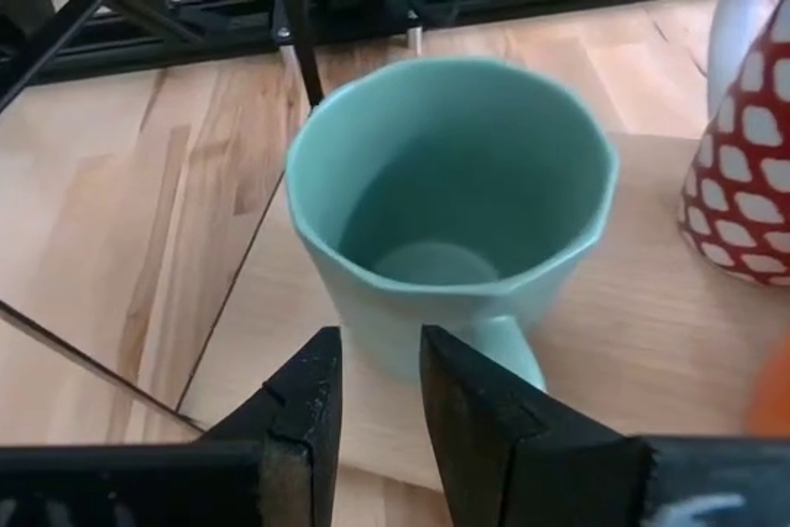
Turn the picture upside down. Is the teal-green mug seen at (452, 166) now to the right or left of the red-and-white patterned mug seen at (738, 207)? right
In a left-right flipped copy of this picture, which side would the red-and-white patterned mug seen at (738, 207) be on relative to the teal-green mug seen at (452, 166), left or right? left
